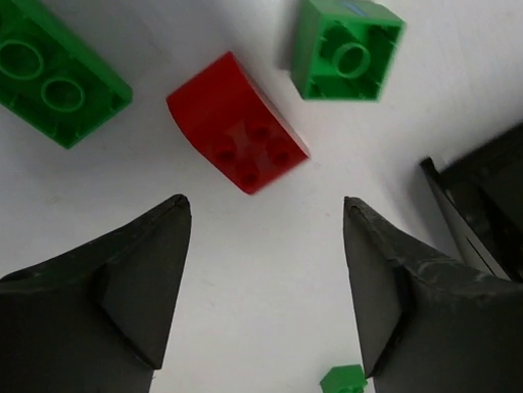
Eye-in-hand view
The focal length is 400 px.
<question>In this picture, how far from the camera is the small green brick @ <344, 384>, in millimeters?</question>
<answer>Around 370 millimeters.</answer>
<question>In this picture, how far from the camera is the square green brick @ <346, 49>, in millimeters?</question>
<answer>Around 144 millimeters.</answer>
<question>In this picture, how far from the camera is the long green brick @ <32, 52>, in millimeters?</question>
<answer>Around 125 millimeters.</answer>
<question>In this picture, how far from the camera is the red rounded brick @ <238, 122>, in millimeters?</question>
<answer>Around 151 millimeters.</answer>
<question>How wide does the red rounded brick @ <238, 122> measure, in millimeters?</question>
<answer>Around 33 millimeters.</answer>
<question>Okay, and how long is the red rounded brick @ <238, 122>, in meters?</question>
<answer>Around 0.055 meters.</answer>
